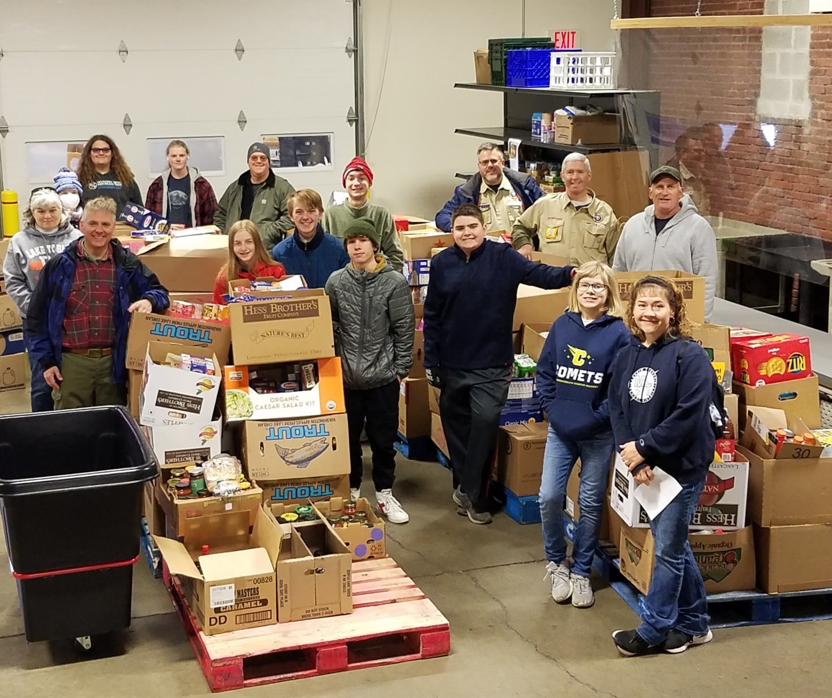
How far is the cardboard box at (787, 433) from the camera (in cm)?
431.6
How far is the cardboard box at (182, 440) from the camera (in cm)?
464.8
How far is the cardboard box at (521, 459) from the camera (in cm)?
526.6
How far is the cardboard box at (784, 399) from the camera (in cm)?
462.5
